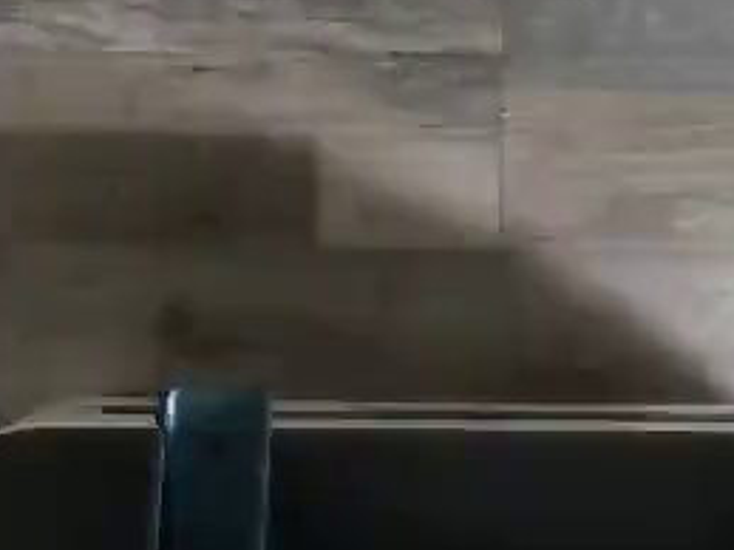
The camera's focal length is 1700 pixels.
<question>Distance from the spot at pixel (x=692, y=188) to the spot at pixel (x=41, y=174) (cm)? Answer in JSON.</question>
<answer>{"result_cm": 38.0}</answer>
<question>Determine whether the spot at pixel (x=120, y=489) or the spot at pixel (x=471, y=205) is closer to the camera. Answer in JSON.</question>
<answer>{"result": "spot at pixel (x=120, y=489)"}</answer>
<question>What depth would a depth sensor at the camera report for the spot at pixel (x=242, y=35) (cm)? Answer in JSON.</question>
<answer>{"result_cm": 99.0}</answer>
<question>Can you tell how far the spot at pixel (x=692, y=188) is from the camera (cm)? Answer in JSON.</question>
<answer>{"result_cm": 98.2}</answer>
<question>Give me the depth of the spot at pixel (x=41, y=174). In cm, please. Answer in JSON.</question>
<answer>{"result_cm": 100.1}</answer>
